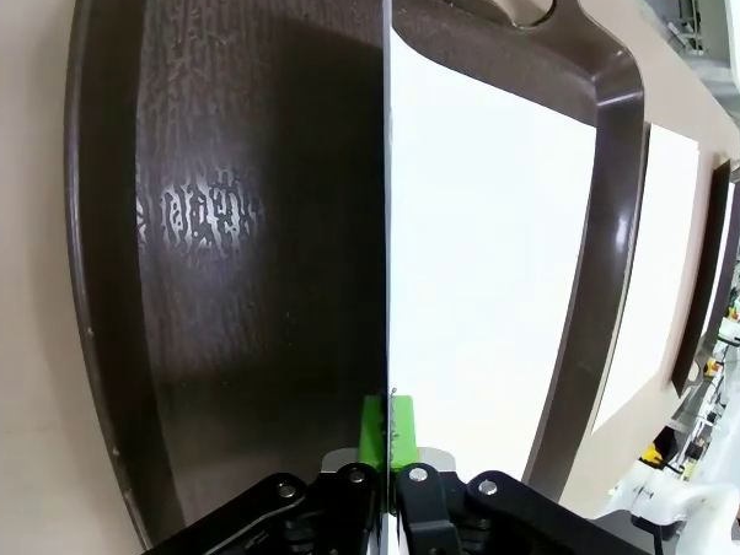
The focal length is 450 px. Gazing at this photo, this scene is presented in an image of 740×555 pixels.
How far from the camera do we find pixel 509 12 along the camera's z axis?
0.172 m

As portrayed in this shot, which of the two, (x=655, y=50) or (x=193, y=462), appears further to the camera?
(x=655, y=50)

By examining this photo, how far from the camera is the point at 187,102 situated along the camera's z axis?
4.41 inches

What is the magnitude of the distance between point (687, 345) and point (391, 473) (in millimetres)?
679

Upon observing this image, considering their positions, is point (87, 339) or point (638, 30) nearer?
point (87, 339)

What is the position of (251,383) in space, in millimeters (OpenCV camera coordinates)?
(-42, 37, 149)

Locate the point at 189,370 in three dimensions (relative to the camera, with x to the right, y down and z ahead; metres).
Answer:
(-0.058, 0.030, 0.133)

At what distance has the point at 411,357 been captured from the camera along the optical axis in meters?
0.186

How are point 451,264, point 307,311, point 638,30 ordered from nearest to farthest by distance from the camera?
1. point 307,311
2. point 451,264
3. point 638,30

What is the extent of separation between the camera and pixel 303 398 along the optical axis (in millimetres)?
164

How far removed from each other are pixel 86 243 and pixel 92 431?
71mm

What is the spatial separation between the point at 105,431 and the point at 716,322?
99.3 centimetres

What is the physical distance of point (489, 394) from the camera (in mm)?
234

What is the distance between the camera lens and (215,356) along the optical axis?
13.8 cm

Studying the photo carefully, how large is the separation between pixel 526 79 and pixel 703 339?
81.1 cm

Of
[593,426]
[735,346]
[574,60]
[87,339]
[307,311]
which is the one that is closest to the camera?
[87,339]

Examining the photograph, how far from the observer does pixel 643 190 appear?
1.033 ft

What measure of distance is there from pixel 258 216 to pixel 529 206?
5.45 inches

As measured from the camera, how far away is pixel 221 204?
127 millimetres

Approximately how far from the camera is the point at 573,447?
0.294 m

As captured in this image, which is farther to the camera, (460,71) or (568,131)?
(568,131)

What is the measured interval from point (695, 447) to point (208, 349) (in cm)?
275.4

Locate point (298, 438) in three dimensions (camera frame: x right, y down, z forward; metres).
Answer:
(-0.029, 0.065, 0.168)
